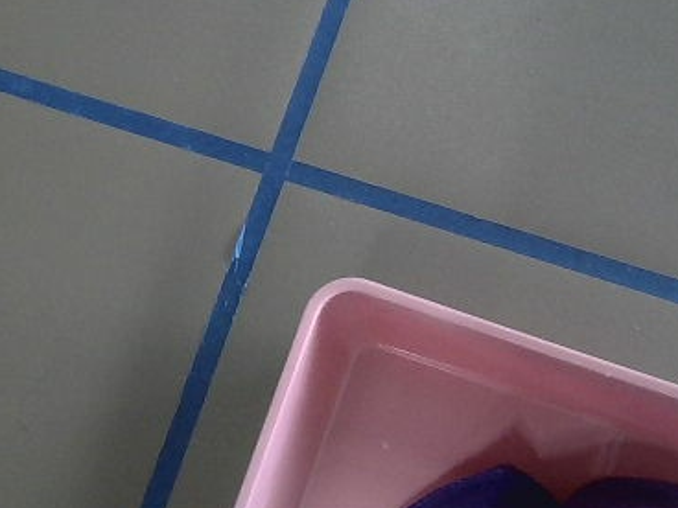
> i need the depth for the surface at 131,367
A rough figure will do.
Its depth is about 37cm.
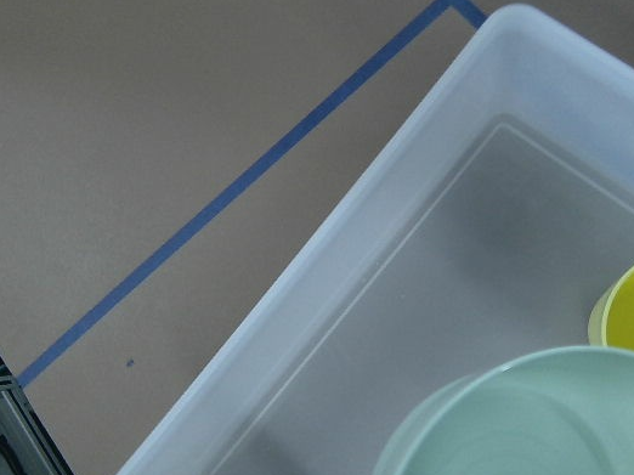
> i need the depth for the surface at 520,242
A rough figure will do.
Its depth is about 33cm.
